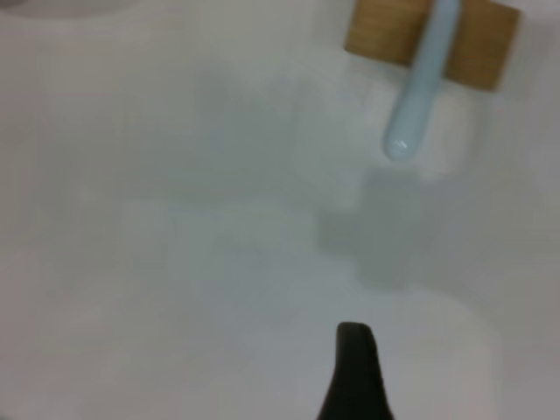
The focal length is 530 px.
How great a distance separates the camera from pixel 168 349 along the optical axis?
0.977ft

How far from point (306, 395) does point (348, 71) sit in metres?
0.170

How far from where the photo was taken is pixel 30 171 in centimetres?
29.3

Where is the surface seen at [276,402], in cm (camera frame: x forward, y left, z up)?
(29.2, -0.1, -10.3)

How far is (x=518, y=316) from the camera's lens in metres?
0.259

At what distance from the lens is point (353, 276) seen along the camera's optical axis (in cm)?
27.1

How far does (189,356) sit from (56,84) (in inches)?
6.39

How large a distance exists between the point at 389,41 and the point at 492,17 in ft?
0.132

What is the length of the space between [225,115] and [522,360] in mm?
190

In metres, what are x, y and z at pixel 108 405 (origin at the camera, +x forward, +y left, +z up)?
(0.312, 0.097, -0.111)

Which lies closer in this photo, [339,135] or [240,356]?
[339,135]

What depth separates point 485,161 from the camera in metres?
0.249

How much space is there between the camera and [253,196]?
27.3 centimetres

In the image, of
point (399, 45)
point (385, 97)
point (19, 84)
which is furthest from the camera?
point (19, 84)

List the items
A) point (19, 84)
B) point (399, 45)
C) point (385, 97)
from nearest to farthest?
point (399, 45) < point (385, 97) < point (19, 84)

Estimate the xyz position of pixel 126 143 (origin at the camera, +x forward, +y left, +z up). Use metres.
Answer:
(0.280, 0.078, 0.037)

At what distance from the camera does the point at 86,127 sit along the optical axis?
0.928 ft

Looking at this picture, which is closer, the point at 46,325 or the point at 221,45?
the point at 221,45

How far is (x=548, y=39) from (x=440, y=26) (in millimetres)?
65

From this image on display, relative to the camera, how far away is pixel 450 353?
269 millimetres

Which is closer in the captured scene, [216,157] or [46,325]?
[216,157]

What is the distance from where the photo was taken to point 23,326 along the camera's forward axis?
1.025ft

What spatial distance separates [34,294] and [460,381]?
23.7 cm
